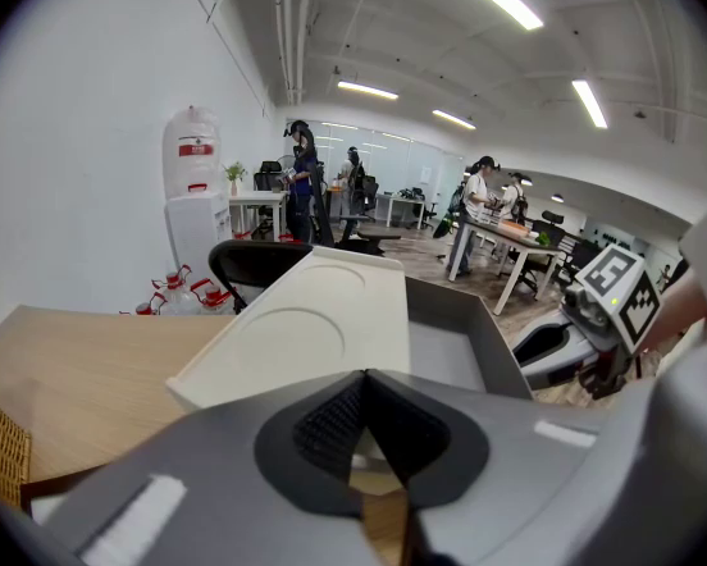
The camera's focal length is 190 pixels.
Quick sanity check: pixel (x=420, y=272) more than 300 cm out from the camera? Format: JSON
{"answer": false}
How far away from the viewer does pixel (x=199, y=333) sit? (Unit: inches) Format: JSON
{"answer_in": 8.3}
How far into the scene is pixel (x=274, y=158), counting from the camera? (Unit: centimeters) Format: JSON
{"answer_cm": 355.8}
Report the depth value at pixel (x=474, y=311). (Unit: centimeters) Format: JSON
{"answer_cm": 25.6}
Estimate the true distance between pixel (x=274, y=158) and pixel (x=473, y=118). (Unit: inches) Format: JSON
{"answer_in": 197.8}
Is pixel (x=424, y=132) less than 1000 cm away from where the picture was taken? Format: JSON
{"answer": true}
